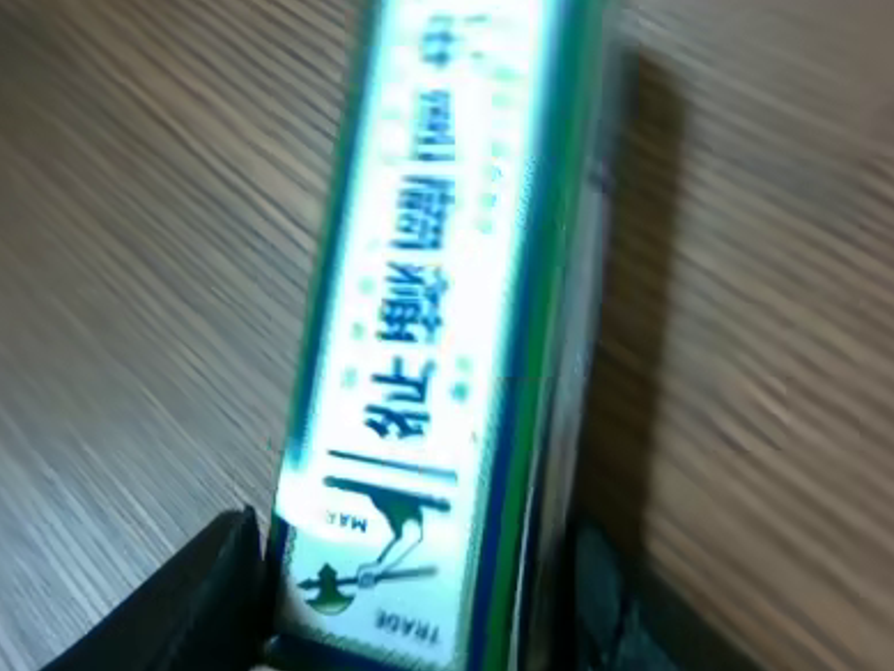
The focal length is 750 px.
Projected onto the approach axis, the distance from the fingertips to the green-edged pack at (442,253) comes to 6 mm.
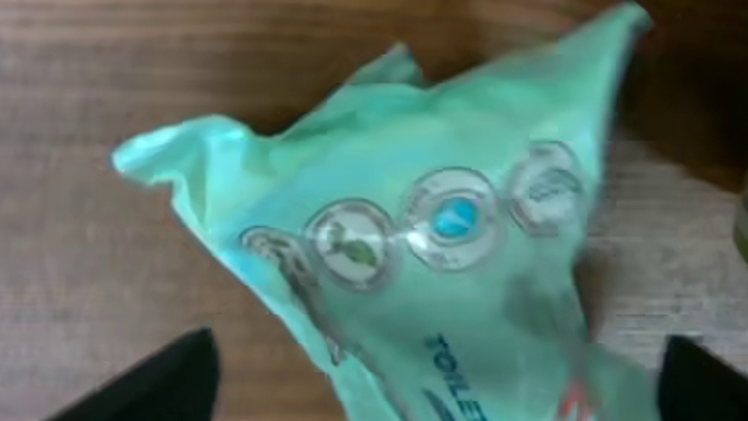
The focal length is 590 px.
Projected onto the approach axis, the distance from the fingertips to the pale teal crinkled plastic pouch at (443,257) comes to 7 mm.
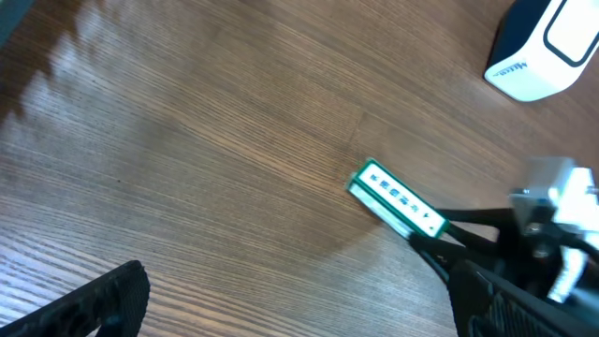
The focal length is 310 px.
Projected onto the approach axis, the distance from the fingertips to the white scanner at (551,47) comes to 286 mm.
